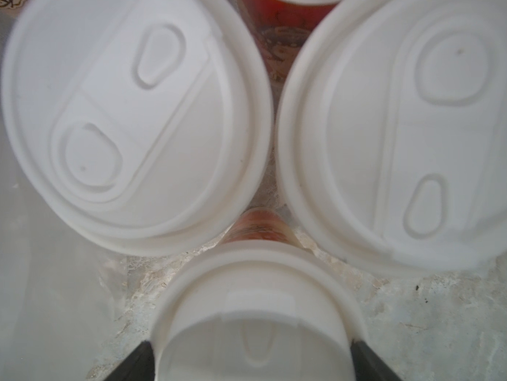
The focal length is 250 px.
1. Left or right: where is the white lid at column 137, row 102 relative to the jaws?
Left.
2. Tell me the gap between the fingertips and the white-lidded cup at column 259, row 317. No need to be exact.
Roughly 3 centimeters.
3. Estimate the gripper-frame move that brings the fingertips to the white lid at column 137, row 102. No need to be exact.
Left 4 centimeters / up 8 centimeters / forward 1 centimeter.
